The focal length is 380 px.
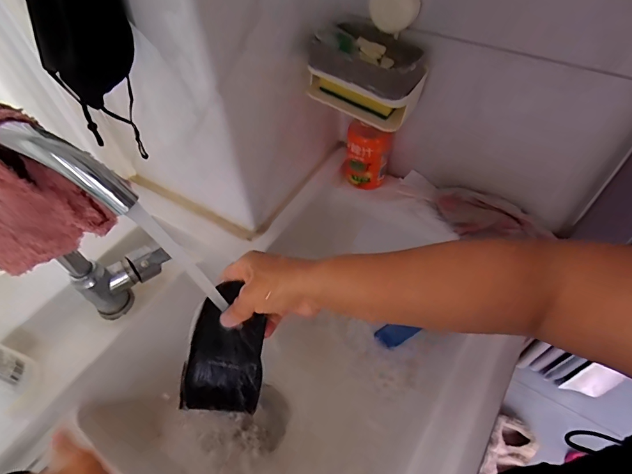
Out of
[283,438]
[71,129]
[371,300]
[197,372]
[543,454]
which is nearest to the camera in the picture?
[371,300]

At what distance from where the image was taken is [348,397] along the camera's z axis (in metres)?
0.619

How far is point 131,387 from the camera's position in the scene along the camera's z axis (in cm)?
49.9

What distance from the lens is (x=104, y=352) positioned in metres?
0.485

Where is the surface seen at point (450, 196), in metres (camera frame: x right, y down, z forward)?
(0.198, -0.060, 0.559)

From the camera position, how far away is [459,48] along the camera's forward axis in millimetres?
461

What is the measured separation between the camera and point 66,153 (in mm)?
273

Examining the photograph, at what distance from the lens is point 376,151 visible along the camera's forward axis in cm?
56.5

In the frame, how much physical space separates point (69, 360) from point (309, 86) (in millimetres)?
462

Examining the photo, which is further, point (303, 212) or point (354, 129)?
point (303, 212)

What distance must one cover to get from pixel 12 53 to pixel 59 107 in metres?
0.072

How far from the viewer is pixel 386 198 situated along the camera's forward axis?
60.8 cm

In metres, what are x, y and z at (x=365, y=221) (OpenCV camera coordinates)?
(0.082, -0.026, 0.632)

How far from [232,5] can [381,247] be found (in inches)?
15.89

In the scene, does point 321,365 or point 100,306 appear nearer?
point 100,306

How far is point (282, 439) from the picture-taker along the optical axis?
581 mm

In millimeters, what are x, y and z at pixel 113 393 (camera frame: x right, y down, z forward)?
(-260, 201, 488)

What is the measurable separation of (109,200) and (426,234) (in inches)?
17.43

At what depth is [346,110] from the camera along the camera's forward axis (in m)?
0.487

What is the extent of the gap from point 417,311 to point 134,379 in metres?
0.387

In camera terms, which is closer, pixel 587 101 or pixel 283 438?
pixel 587 101

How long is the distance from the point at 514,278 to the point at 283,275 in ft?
0.648

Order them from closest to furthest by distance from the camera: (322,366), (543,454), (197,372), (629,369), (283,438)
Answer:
(629,369) → (197,372) → (283,438) → (322,366) → (543,454)
